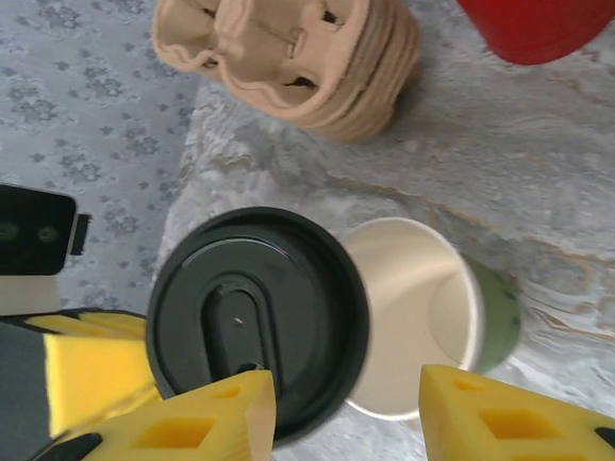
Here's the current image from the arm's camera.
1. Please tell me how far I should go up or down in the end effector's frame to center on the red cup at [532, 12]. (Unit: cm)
Up by 8.3 cm
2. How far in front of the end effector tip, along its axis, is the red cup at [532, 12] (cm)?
18.3 cm
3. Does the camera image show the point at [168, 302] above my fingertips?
Yes
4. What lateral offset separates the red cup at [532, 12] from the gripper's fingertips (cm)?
Right by 10.3 cm
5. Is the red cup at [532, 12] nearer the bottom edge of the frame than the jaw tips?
No
